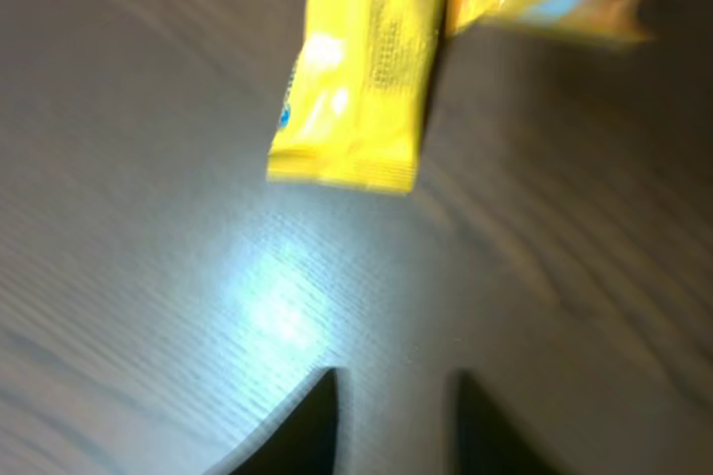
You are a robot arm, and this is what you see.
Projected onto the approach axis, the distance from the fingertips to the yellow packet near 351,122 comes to 10.5 centimeters.
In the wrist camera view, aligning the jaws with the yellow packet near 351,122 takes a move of 1.6 centimeters to the left and 3.7 centimeters up.
